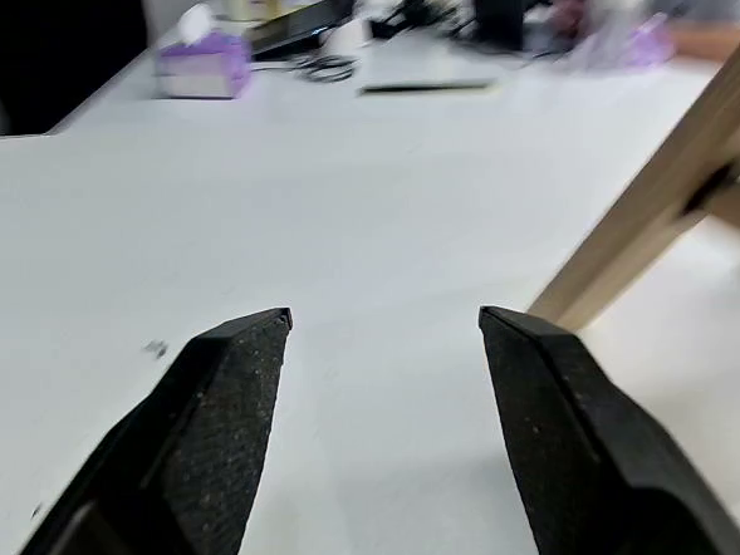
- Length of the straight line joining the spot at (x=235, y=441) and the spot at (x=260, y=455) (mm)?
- ~15 mm
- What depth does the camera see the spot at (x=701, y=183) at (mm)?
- ~126 mm
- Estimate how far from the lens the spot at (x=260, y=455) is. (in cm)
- ~8.1 cm
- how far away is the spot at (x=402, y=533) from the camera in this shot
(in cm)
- ~14.2 cm
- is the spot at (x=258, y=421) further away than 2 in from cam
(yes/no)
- Yes
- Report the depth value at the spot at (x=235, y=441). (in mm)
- ~69 mm
